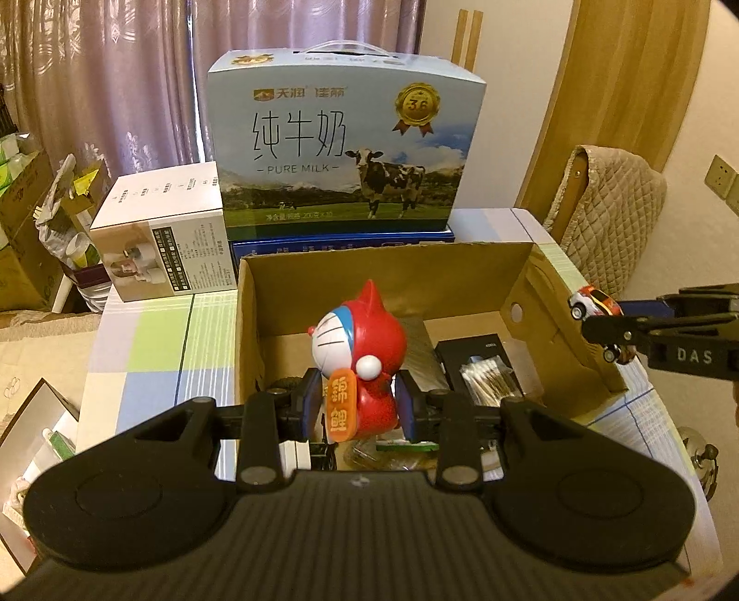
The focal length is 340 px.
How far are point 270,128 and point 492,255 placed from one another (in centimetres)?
27.7

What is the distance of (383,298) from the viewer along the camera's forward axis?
0.397 meters

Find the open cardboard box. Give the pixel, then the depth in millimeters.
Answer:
(383, 263), 355 millimeters

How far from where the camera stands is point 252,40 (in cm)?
95.8

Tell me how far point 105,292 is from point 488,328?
1000 mm

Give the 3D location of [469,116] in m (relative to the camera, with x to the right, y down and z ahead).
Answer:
(0.116, -0.187, 0.318)

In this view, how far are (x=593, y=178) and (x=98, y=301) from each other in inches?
52.07

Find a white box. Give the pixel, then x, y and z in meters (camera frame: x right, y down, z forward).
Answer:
(162,235), at (-0.234, -0.068, 0.358)

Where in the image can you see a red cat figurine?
[360, 342]

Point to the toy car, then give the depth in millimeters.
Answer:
(595, 304), 196 millimeters

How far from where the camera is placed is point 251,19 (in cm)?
89.5

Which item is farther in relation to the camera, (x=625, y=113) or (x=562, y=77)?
(x=625, y=113)

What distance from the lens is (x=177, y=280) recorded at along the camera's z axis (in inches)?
16.28

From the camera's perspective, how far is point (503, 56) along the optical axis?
61.0 centimetres

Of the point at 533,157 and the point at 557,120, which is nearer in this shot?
the point at 557,120

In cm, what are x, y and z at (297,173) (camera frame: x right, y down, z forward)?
(-6.4, -12.4, 33.7)

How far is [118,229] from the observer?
1.088 feet

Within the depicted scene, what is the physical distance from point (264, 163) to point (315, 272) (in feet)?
0.401

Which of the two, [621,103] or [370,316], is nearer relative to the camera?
[370,316]

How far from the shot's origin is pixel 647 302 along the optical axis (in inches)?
7.01

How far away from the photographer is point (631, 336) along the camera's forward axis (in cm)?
16.1

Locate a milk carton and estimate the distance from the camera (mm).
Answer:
(342,152), 330 mm
